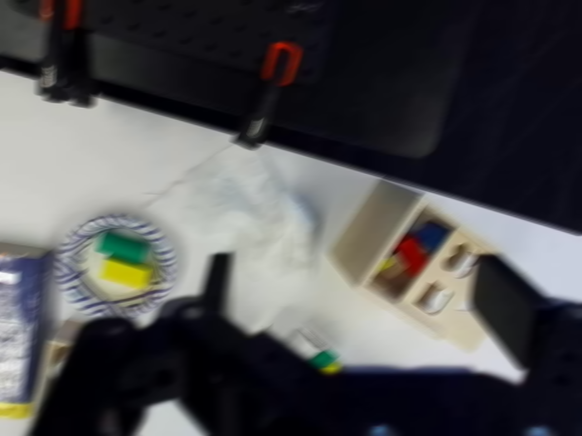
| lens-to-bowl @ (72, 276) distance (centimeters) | 60.9 |
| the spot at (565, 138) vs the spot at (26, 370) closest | spot at (26, 370) |
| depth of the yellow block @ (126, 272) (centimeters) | 60.7 |
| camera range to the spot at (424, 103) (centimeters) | 65.4 |
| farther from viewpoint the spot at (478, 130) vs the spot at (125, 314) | spot at (478, 130) |
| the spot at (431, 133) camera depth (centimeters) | 66.7 |
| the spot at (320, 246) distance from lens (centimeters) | 68.0 |
